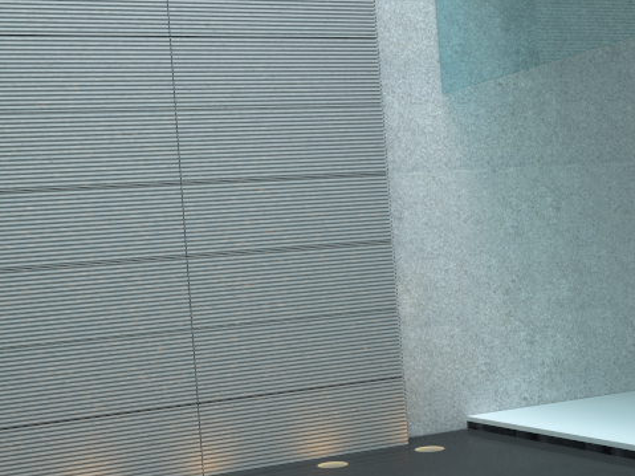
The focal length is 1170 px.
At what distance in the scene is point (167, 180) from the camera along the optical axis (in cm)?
493

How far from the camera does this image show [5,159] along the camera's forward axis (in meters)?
4.64

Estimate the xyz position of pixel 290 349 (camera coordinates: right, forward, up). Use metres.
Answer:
(-0.12, 5.13, -0.49)

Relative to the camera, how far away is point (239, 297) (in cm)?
504

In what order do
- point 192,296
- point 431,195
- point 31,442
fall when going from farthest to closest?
point 431,195
point 192,296
point 31,442

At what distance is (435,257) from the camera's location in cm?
568

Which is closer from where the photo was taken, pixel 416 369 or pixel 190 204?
pixel 190 204

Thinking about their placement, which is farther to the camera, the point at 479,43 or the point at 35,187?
the point at 479,43

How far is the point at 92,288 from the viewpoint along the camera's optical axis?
477 centimetres

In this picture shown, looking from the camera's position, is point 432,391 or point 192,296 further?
point 432,391

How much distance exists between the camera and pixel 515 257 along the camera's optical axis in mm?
5874

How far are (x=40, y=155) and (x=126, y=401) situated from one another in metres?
1.06

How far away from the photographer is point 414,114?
566cm

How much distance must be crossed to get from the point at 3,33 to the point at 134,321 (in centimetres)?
127

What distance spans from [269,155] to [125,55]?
758 millimetres

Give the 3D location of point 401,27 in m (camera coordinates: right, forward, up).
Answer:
(0.40, 5.65, 1.01)

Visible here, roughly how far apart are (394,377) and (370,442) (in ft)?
1.02

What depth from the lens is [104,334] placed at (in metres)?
4.78

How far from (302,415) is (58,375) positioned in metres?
1.09

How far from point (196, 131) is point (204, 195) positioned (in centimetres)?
27

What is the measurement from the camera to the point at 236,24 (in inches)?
201

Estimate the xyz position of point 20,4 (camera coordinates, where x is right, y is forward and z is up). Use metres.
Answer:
(-1.19, 4.70, 0.93)

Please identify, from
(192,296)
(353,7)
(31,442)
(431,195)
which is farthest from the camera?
(431,195)
